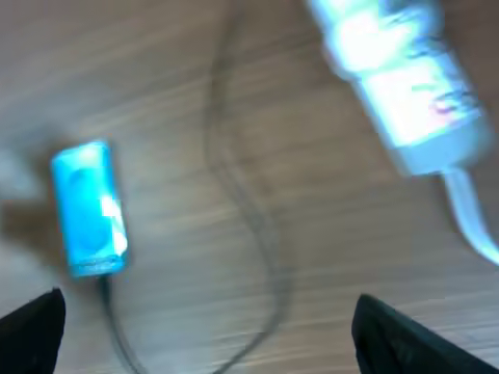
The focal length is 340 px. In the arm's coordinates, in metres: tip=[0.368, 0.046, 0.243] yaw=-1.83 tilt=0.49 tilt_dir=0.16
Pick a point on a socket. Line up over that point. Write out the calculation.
Socket: at (404, 72)
Where the gripper would land: (262, 224)
Offset right in the picture ≈ 0.123 m
Offset up in the picture ≈ 0.137 m
Picture right, in the arm's axes = (cos(yaw), sin(yaw)) = (cos(-1.83), sin(-1.83)) = (-0.256, -0.967)
Picture up, in the arm's axes = (-sin(yaw), cos(yaw)) = (0.967, -0.256)
Move = offset right * picture right + offset up * picture up = 0.123 * (-0.256, -0.967) + 0.137 * (0.967, -0.256) = (0.101, -0.154) m
New position = tip + move = (0.368, 0.046) + (0.101, -0.154) = (0.469, -0.108) m
Length of the move = sqrt(0.101^2 + (-0.154)^2) = 0.184 m
Lined up before the move (within 0.02 m)? 0.184 >= 0.02, so no
